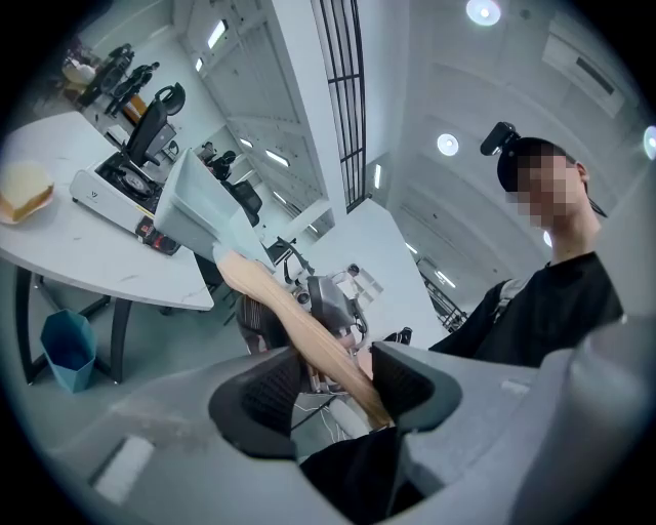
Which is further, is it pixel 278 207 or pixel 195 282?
pixel 278 207

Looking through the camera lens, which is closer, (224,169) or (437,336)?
(224,169)

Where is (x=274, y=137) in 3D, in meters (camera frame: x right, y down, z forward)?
(-1.406, -3.170, 3.103)

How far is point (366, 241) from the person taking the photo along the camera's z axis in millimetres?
3663

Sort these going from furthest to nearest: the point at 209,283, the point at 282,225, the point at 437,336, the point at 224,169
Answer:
the point at 282,225 > the point at 437,336 > the point at 224,169 > the point at 209,283

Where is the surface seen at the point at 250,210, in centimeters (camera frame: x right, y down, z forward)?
(-75.8, -51.3, 133.1)

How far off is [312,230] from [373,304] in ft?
10.890

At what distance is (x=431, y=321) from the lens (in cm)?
272.0

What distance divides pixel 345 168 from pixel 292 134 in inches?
52.07

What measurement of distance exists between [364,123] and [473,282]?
264.95 inches

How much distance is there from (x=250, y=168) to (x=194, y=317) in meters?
6.593

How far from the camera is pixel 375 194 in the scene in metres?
5.613

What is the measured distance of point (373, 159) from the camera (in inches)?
136.42

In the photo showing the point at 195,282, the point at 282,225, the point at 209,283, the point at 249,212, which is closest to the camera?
the point at 195,282

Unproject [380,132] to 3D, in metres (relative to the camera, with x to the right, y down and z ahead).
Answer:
(1.177, -3.097, 2.887)

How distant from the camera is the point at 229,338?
1.252m

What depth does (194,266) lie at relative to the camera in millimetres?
408

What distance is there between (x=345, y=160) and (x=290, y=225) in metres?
1.779

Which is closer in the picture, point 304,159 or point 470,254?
point 304,159

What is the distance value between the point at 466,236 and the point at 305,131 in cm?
543.3

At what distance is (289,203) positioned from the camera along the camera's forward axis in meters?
5.640

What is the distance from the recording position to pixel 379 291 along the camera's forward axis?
3118 millimetres

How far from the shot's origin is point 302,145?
8.649ft
